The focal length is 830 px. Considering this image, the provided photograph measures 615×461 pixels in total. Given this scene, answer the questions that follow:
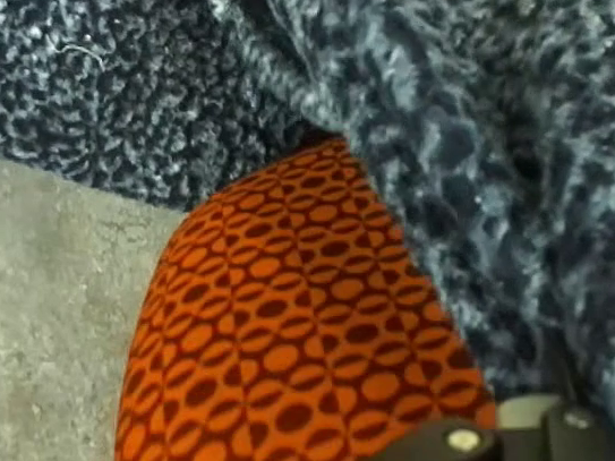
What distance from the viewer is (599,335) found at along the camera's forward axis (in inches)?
5.12

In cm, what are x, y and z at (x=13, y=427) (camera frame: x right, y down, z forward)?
(-42.0, 28.7, 125.9)

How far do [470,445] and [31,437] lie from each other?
4.117 feet

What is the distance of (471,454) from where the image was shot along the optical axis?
0.371ft

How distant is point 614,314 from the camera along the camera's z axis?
130mm

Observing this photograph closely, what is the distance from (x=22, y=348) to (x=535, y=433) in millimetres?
1183

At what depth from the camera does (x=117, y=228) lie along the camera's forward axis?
1168 mm

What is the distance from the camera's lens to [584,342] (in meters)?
0.13

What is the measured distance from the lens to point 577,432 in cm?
11.8

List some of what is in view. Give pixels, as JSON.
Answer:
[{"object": "fabric", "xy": [492, 127]}]

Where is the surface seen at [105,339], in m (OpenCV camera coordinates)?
(-0.280, 0.155, 1.220)

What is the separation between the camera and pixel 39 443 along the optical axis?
1.27 metres

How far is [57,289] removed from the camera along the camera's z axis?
3.913ft
